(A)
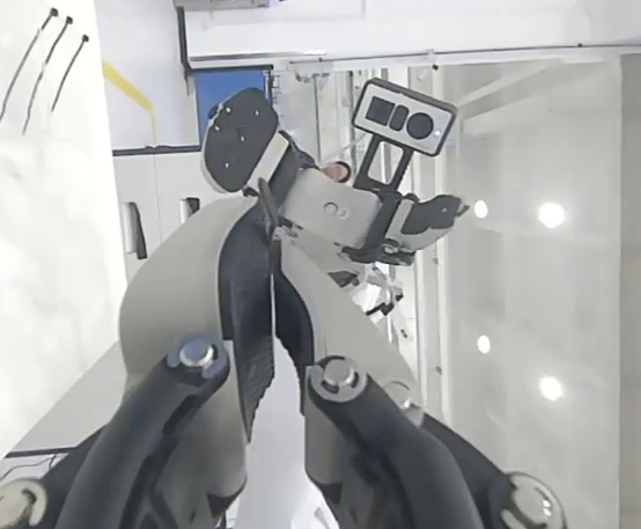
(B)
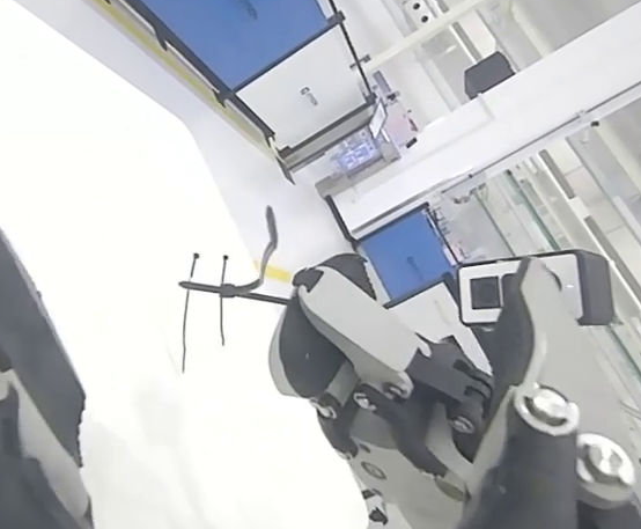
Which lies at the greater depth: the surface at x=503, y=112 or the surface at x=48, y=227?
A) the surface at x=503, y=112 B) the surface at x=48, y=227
A

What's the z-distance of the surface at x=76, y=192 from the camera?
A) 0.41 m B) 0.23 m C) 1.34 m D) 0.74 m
A

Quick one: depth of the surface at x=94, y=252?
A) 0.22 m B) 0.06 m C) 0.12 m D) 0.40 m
D

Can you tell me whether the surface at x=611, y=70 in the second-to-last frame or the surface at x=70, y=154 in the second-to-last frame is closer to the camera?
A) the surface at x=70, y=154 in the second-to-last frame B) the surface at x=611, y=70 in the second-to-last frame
A

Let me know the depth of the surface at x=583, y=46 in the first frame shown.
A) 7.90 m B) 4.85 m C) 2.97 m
C

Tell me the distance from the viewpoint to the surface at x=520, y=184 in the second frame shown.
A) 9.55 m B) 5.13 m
B

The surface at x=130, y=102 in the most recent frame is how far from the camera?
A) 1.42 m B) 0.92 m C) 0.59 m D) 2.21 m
C

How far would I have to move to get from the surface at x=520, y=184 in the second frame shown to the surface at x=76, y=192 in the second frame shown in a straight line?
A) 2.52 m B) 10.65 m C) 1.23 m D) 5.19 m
D

